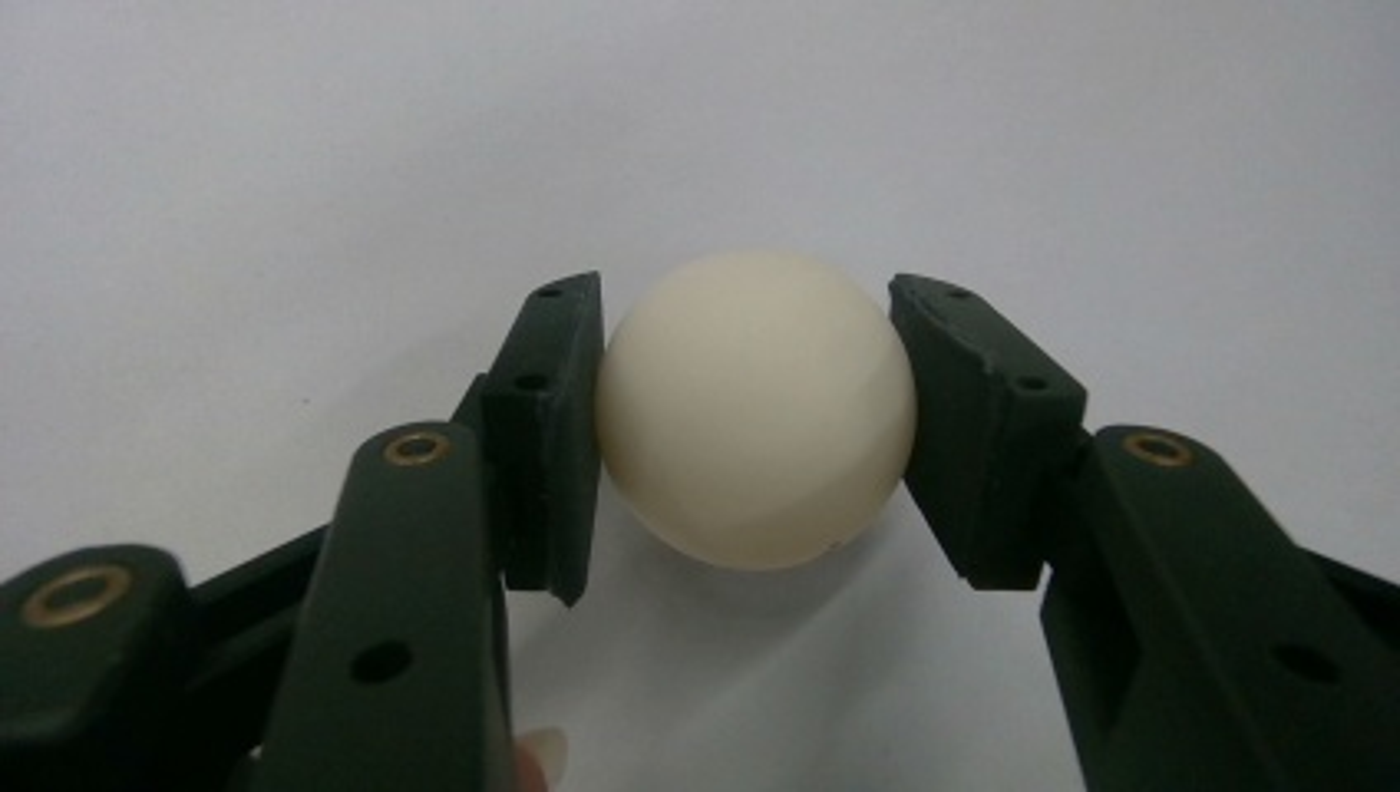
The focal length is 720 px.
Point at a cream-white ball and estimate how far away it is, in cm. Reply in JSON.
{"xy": [754, 407], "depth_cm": 7.3}
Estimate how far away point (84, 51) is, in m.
0.134
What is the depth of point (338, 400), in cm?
11.0
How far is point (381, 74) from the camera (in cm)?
13.7
